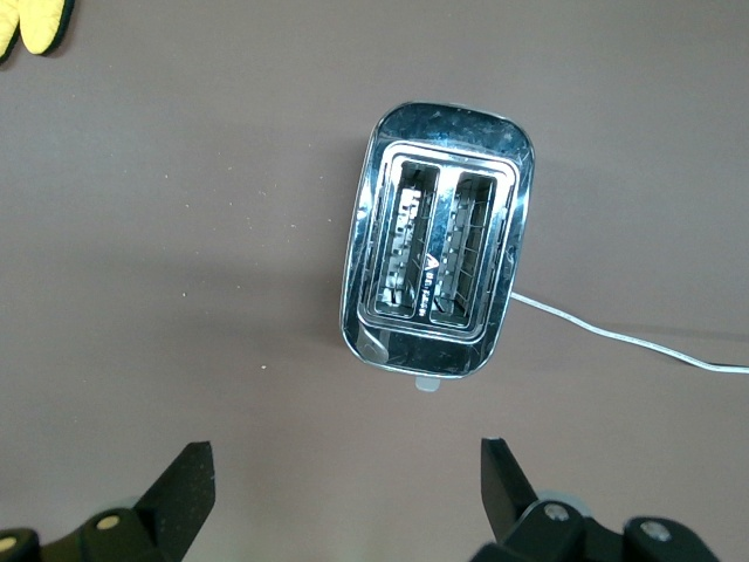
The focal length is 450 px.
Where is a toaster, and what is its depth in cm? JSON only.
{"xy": [435, 252], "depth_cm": 41.2}
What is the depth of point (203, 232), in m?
0.593
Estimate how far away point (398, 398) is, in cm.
61.7
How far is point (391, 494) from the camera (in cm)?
63.6
